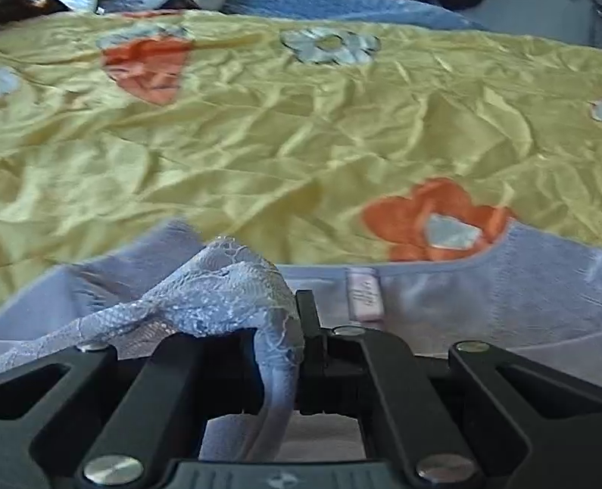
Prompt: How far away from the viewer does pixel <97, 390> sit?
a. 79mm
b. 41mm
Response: a

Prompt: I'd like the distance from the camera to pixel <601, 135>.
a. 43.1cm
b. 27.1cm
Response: a

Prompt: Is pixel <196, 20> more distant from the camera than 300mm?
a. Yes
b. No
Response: a

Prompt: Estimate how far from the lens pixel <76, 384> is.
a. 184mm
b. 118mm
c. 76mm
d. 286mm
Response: c

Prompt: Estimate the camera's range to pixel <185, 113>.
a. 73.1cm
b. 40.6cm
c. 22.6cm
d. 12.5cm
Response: b

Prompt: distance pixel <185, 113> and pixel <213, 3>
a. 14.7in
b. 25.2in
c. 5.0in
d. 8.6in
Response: a

